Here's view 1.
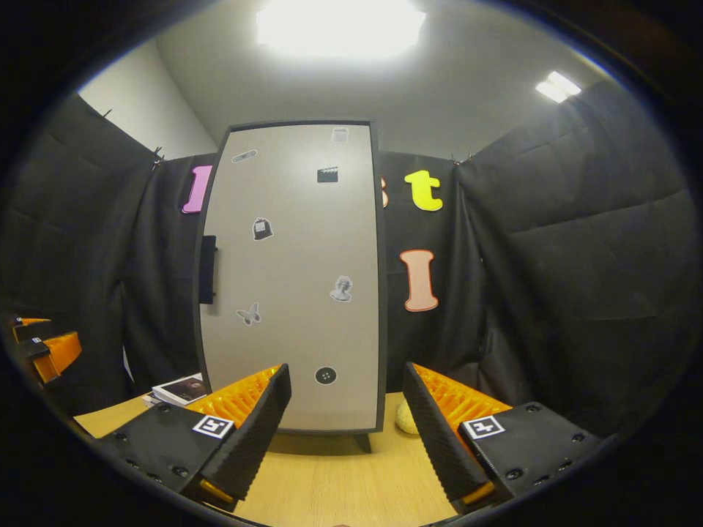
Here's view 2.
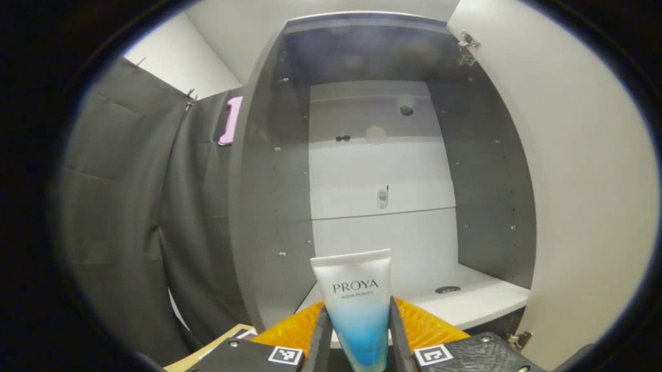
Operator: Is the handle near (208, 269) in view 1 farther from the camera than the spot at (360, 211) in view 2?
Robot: Yep.
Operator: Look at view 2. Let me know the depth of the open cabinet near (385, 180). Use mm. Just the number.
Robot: 180
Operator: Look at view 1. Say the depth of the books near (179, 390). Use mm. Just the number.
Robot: 381
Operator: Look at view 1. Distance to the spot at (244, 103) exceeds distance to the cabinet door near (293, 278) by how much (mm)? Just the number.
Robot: 1293
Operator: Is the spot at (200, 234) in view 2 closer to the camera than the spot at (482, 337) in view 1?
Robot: Yep.
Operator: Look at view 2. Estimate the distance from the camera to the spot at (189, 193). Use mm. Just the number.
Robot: 297
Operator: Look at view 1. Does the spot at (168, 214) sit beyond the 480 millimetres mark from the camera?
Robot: Yep.
